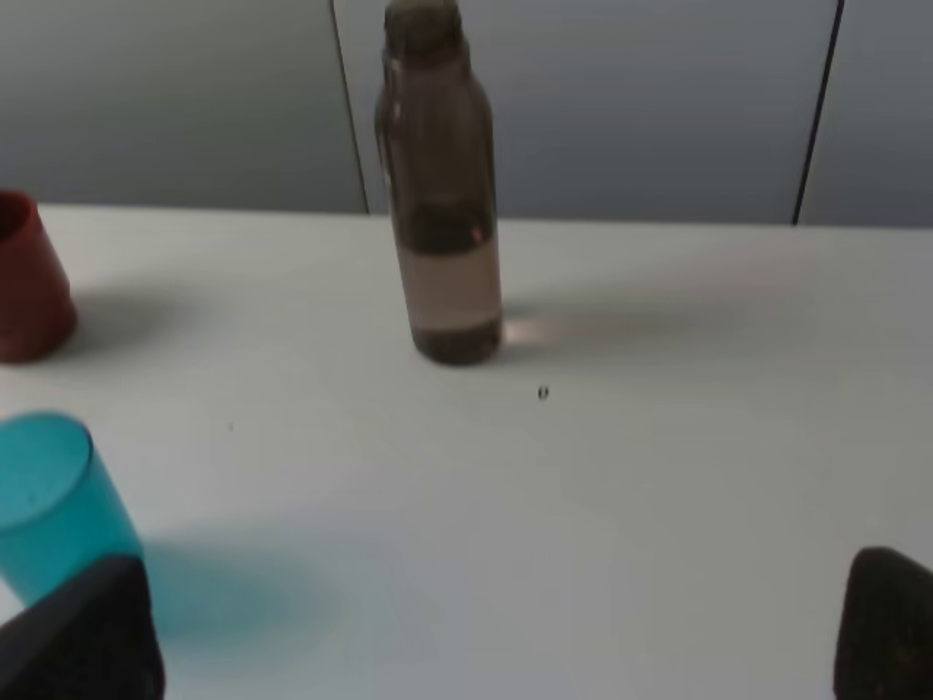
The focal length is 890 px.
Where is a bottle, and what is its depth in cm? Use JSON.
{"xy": [432, 110], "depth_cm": 46.1}
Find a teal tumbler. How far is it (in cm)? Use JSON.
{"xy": [63, 514], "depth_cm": 38.3}
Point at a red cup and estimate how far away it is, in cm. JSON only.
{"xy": [37, 306], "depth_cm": 59.4}
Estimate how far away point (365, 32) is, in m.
0.74
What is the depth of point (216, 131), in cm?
83.9
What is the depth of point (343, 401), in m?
0.56
